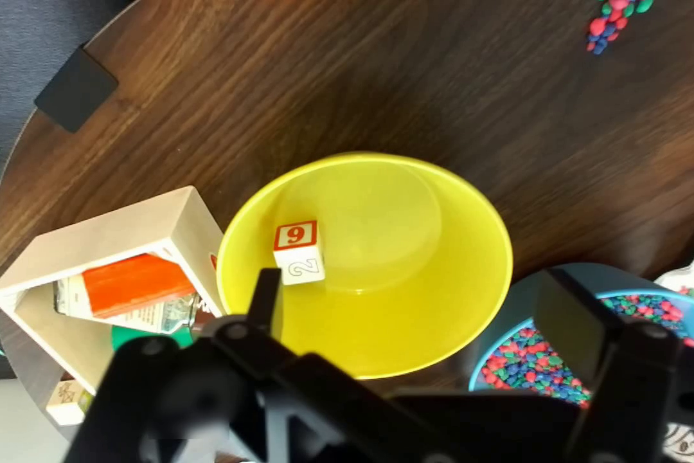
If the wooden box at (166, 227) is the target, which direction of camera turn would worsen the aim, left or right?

right

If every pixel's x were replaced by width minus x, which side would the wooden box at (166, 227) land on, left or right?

right

